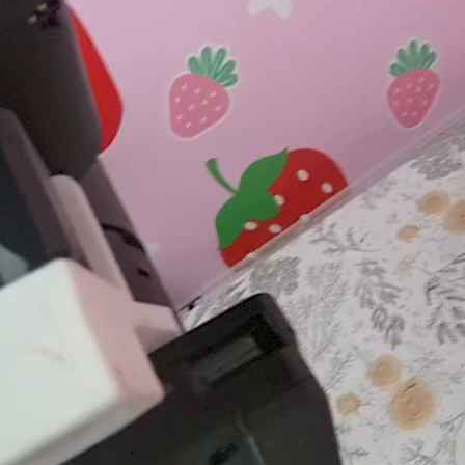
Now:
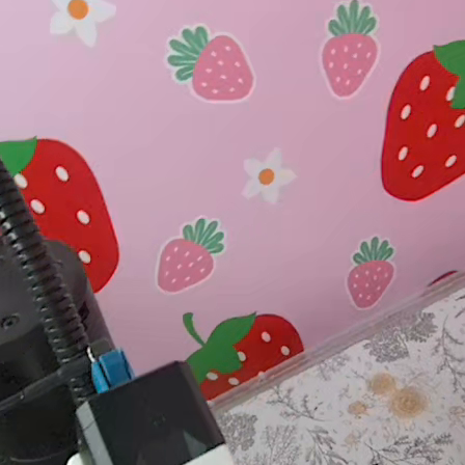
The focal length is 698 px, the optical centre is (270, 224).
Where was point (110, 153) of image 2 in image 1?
out of view
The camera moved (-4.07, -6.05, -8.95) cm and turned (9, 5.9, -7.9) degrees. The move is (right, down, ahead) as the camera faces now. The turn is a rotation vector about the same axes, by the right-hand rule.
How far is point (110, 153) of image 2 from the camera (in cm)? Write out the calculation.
In image 1: out of view, so can't triangulate
Depth by eye ≈ 72.4 cm
